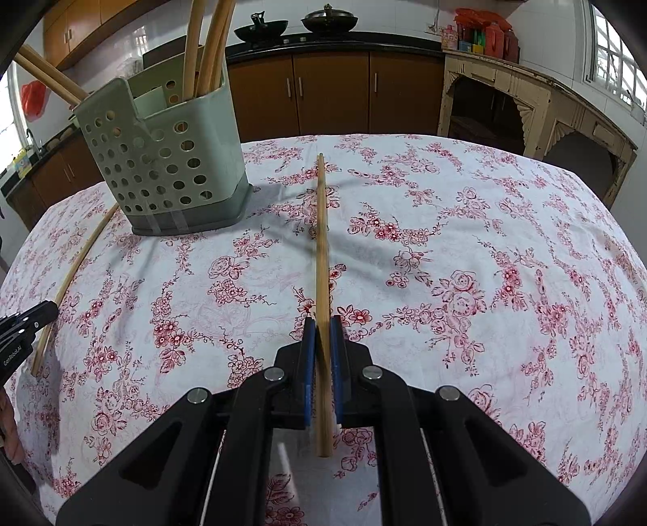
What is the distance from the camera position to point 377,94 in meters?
1.069

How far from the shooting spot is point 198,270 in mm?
163

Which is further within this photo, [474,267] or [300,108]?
[300,108]

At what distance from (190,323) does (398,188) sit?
20.2 centimetres

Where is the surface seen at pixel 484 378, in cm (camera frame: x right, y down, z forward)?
(8.7, 6.3, 10.4)

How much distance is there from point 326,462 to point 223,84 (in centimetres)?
23.3

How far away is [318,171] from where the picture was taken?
0.772 ft

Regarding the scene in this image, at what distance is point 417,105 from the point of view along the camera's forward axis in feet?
3.610

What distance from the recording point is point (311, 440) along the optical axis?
0.306 ft

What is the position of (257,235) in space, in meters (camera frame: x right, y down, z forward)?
(-0.049, -0.020, 0.182)

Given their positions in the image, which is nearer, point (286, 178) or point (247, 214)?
point (247, 214)

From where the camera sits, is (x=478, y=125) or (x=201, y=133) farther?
(x=478, y=125)

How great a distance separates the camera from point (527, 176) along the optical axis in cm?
25.2

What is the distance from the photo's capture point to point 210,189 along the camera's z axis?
6.57 inches

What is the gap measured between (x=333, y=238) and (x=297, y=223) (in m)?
0.032

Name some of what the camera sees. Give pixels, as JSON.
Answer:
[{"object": "cream wooden sideboard", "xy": [525, 104]}]

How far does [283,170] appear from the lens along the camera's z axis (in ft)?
0.798

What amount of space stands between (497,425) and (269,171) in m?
0.266
